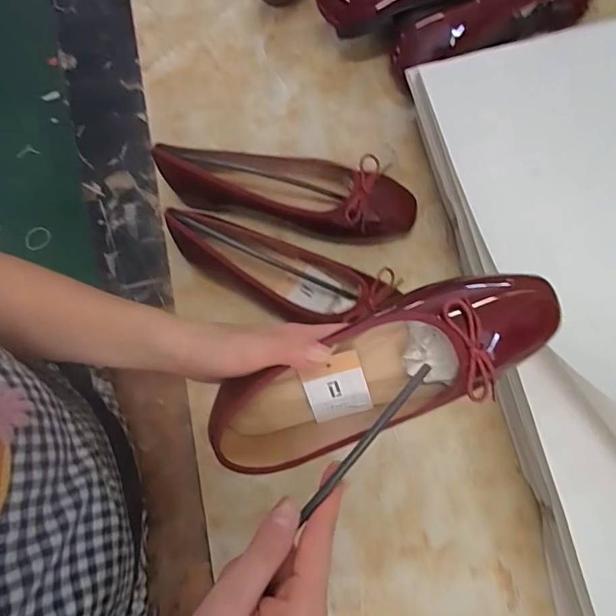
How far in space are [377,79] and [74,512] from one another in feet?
1.627

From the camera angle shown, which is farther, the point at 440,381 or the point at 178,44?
the point at 178,44

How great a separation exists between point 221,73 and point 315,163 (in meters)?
0.169

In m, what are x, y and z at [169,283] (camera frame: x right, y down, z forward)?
(-0.142, -0.025, 0.468)

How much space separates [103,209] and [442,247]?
0.359m

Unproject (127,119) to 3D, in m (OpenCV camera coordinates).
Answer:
(-0.206, -0.215, 0.521)

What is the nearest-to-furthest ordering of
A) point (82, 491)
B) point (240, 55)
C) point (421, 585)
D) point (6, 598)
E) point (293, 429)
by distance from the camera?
point (6, 598) < point (82, 491) < point (293, 429) < point (421, 585) < point (240, 55)

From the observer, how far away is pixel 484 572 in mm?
390

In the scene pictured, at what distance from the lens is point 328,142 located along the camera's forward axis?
19.46 inches

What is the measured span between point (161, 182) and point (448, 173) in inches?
11.72

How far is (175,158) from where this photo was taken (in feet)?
1.372

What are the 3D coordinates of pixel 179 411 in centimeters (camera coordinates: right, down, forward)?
(-12.2, 9.8, 43.3)

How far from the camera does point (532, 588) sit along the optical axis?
1.264ft

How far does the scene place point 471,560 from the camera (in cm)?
39.3

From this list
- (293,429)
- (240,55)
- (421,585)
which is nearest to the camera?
(293,429)

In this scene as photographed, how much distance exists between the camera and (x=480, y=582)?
1.275ft

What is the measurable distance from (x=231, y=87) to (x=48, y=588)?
1.548 feet

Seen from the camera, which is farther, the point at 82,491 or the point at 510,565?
the point at 510,565

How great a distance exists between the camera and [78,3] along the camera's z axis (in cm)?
55.2

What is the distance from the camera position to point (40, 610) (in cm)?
24.2

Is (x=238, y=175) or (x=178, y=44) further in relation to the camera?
(x=178, y=44)

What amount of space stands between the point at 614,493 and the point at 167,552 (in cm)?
35.9

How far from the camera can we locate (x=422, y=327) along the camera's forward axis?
310 millimetres
